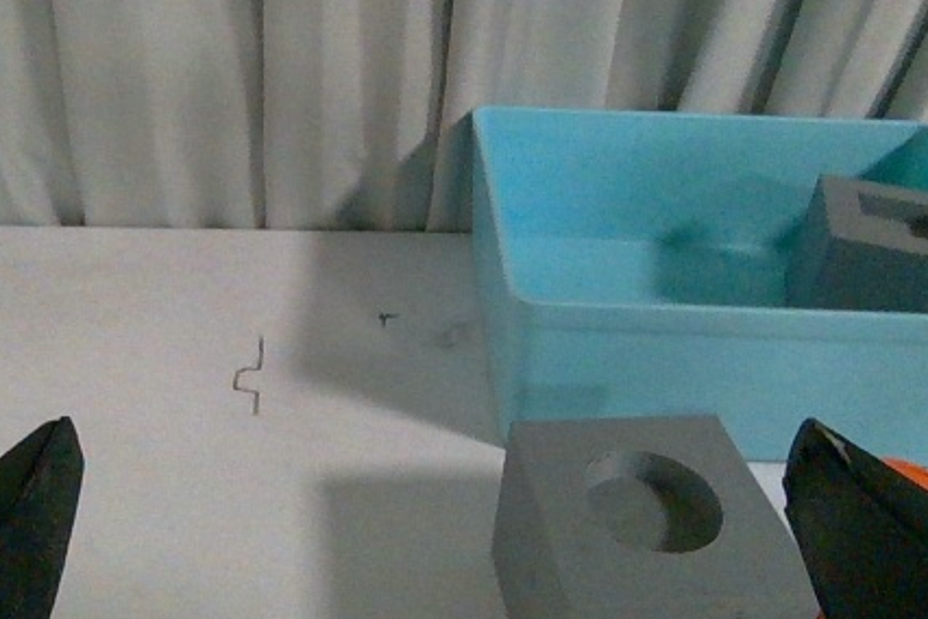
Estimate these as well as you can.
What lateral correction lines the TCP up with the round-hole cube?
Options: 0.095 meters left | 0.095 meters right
0.095 meters right
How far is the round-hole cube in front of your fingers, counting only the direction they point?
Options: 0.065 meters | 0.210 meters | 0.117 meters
0.117 meters
